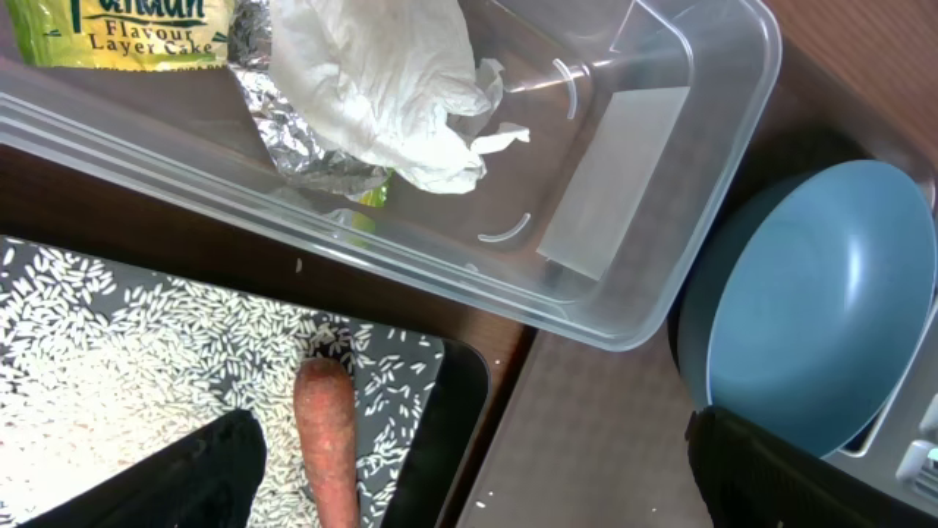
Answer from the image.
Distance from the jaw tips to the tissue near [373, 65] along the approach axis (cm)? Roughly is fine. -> Still 10 cm.
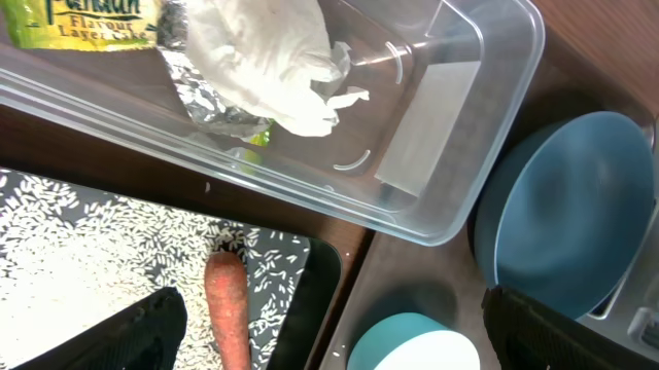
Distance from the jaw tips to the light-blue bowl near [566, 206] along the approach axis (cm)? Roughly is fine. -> Still 23 cm.
